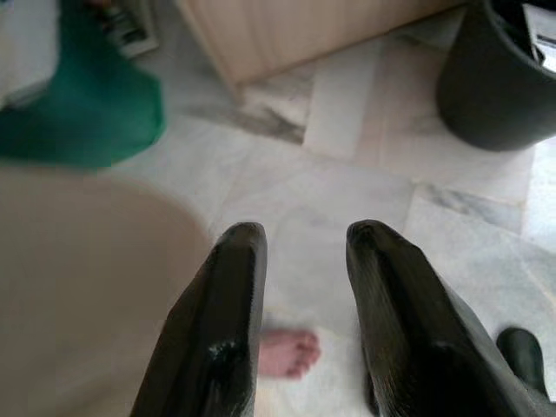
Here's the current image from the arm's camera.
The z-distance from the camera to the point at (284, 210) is 71cm.
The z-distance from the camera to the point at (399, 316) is 6cm.
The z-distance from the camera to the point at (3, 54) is 57cm.
